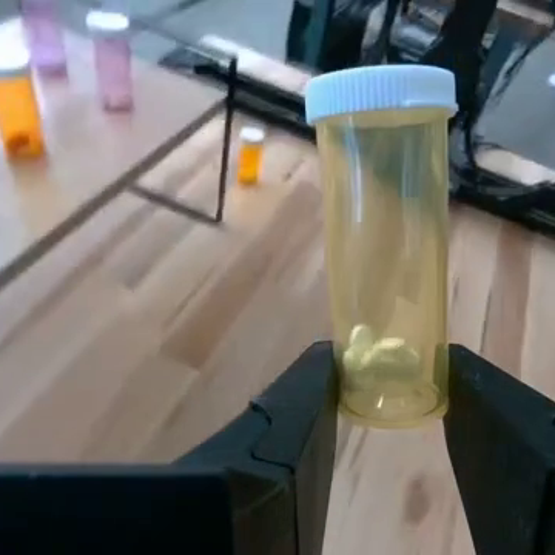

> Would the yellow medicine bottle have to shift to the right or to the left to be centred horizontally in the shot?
left
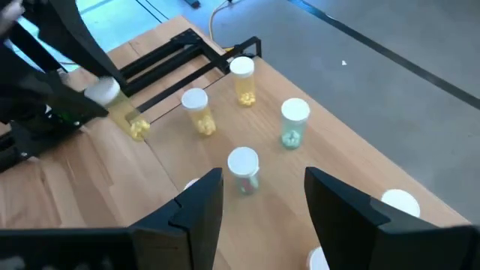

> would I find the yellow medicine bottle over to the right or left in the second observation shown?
left
